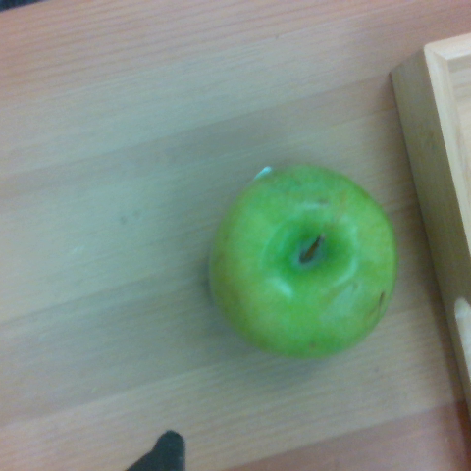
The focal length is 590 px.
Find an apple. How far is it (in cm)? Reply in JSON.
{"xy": [303, 259], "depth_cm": 20.0}
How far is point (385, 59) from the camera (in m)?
0.253
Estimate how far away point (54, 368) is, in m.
0.245
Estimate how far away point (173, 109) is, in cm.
24.8
